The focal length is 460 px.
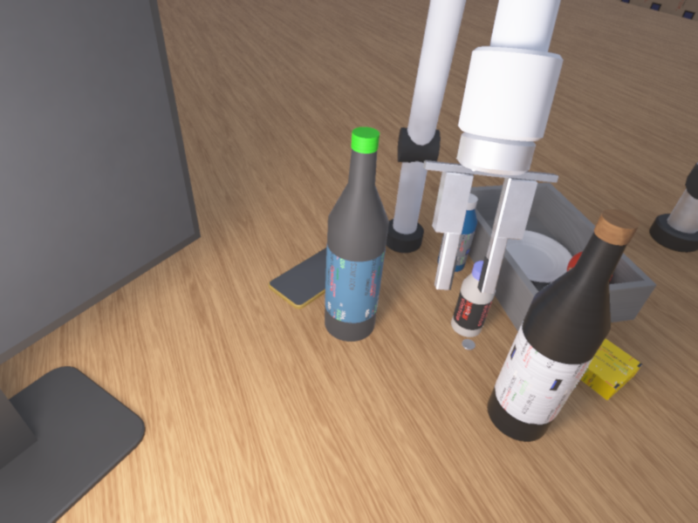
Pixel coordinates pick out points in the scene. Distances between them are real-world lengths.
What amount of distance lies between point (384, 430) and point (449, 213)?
303mm

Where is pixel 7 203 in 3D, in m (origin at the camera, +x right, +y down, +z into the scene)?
(-0.282, -0.048, 0.379)

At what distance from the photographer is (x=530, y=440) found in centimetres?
55.3

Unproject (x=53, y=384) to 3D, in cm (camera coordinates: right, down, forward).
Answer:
(-36.5, 15.2, 56.5)

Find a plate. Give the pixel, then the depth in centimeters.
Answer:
(539, 256), 82.7 centimeters

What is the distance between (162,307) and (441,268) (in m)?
0.466

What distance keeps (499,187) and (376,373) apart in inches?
18.18

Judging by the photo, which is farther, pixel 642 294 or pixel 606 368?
pixel 642 294

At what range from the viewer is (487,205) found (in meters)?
0.891

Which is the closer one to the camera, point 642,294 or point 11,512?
point 11,512

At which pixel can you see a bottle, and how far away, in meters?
(356, 246), 0.547 meters

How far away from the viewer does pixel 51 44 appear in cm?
36.1

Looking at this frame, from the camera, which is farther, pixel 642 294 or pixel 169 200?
pixel 642 294

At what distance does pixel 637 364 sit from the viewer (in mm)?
621

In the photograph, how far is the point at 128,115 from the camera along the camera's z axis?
44.1 cm

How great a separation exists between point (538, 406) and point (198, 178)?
790 mm

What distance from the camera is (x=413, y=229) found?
809 mm

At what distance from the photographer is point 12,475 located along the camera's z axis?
480 mm

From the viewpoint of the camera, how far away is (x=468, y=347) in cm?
66.0
